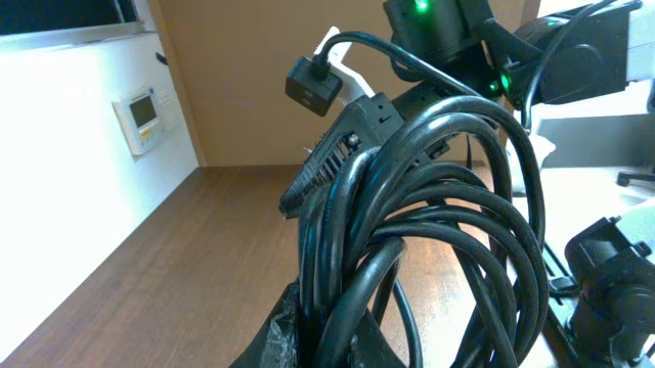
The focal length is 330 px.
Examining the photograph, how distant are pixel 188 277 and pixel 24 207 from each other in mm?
263

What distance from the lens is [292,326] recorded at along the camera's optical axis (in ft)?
0.222

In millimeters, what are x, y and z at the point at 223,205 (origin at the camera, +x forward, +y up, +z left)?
(779, -49, 244)

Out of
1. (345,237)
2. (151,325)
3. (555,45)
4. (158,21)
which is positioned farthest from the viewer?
(158,21)

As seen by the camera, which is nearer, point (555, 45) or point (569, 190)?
point (555, 45)

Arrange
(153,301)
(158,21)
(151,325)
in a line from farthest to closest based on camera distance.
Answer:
1. (158,21)
2. (153,301)
3. (151,325)

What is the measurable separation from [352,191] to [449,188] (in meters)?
0.032

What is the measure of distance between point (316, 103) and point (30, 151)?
1.641ft

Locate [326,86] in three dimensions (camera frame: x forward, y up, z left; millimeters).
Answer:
(270, 80, 1)

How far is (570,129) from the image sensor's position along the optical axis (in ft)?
7.862

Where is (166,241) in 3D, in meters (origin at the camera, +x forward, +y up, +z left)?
(0.670, -0.115, 0.327)

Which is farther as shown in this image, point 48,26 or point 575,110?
point 575,110

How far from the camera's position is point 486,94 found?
269 millimetres

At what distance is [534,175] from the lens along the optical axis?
11.2cm

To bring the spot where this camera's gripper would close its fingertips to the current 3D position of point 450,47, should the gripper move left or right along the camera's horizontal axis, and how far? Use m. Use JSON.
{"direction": "right", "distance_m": 0.096}

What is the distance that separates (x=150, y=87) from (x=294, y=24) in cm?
36.4

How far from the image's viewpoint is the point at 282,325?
0.068m

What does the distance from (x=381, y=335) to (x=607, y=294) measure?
0.377 metres

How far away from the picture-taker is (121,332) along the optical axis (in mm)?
482

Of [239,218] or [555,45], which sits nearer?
[555,45]

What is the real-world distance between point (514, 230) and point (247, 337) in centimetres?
44.4

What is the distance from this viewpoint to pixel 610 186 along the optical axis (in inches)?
91.33

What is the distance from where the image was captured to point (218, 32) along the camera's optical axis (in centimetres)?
81.2

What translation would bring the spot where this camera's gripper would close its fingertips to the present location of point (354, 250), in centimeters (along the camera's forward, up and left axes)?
(-2.2, 1.9, -0.7)

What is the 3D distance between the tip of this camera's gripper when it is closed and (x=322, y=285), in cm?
2.9

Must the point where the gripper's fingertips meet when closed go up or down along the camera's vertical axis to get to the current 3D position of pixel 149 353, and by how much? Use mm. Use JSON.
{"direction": "down", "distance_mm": 197}

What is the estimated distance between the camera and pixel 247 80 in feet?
2.823
